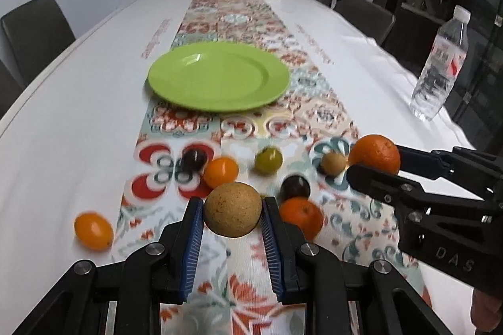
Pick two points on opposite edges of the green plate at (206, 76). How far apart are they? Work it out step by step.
Actual size ≈ 21.4 cm
Edge pixels: (147, 76), (289, 76)
Apparent size = 289 - 147 = 142 px
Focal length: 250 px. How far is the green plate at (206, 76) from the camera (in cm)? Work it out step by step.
Depth = focal length * actual size / apparent size = 250 * 21.4 / 142 = 37.7 cm
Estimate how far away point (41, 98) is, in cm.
33.7
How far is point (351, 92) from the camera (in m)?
0.387
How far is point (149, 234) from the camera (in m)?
0.195
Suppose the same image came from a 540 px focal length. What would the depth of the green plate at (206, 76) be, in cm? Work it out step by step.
Depth = focal length * actual size / apparent size = 540 * 21.4 / 142 = 81.4 cm
